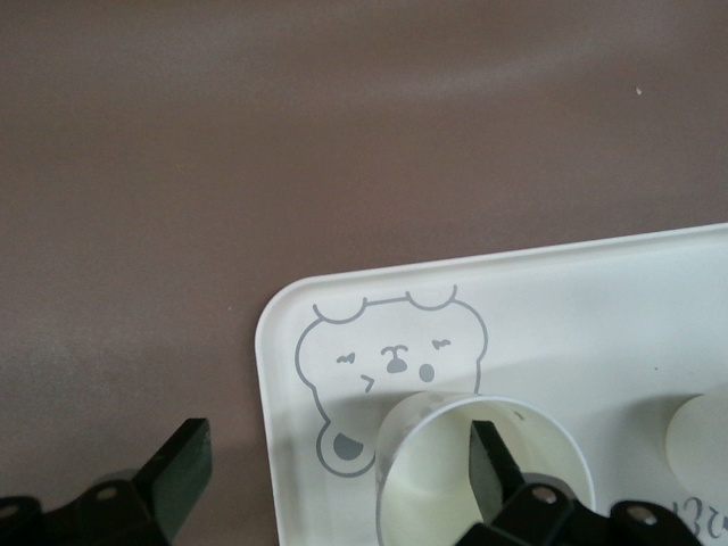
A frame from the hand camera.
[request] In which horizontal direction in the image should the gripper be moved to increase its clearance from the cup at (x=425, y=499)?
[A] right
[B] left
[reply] [B]
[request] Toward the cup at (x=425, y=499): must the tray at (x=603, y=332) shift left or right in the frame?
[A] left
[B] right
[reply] [A]
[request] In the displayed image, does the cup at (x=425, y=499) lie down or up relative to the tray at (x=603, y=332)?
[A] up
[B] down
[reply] [B]
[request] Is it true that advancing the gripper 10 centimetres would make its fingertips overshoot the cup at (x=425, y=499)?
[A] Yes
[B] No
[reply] [A]
